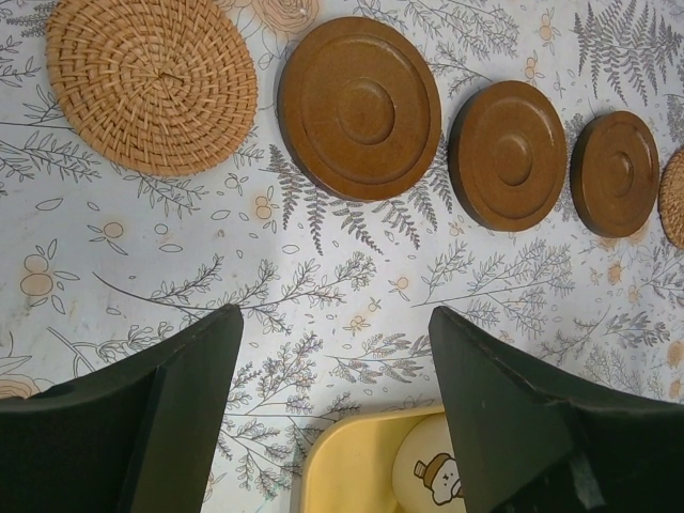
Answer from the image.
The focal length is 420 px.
Question: To push the woven coaster at <153, 79> out of the shot without it ever being centred, should the camera turn left or right? Answer in JSON.
Answer: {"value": "right"}

Question: If the woven coaster at <153, 79> were pushed a little toward the right edge of the frame, would it get farther from the centre? Answer in JSON.
Answer: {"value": "no"}

